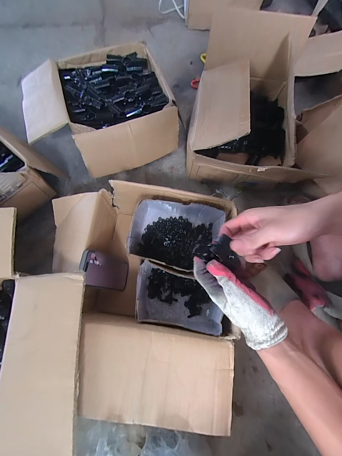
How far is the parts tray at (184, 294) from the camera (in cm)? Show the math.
Endpoints: (135, 298), (223, 314)
Real size ~ 20.8 cm
Size in the image = sqrt((223 - 135)**2 + (314 - 298)**2) = 89 px
Focal length ~ 190 px
Depth = focal length * real size / size in the image = 190 * 20.8 / 89 = 44.4 cm
